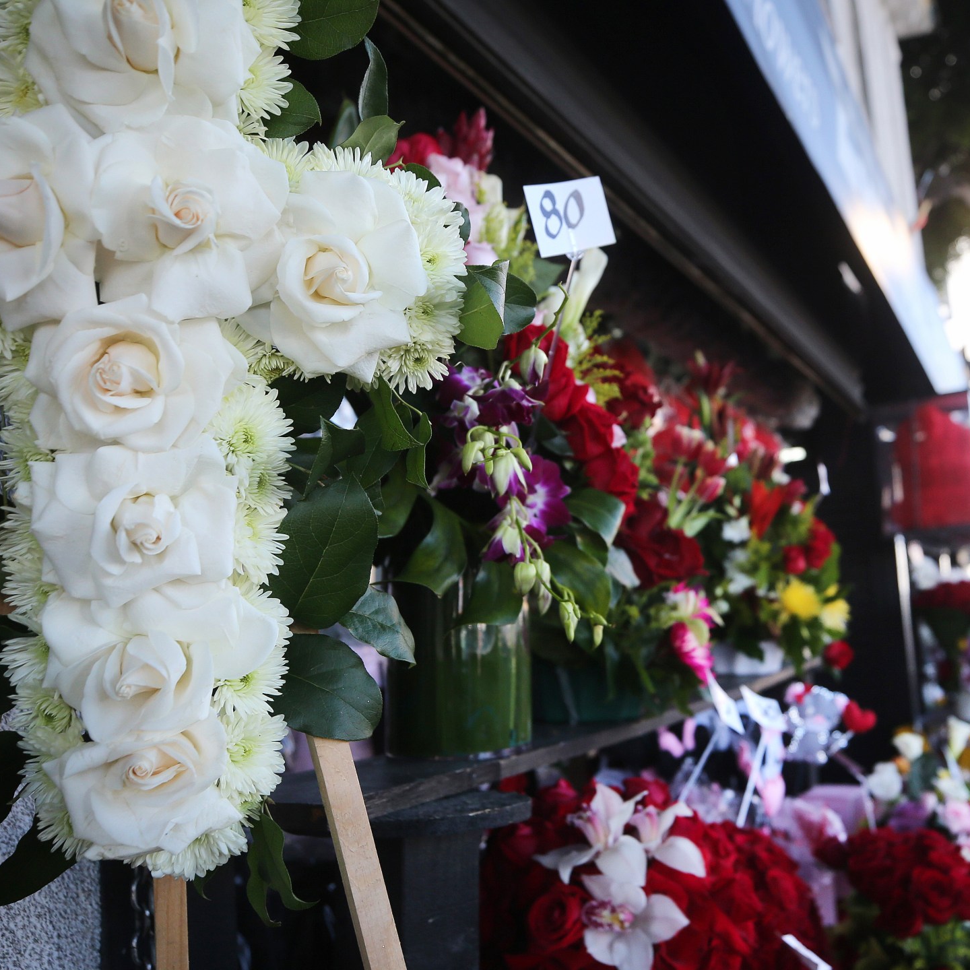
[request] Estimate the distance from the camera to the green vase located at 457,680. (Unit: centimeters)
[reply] The camera is 106.3 centimeters from the green vase located at 457,680.
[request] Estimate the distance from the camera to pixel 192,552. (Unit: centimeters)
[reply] The camera is 61.4 centimeters from pixel 192,552.
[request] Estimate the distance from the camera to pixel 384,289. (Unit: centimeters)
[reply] The camera is 69.3 centimeters from pixel 384,289.
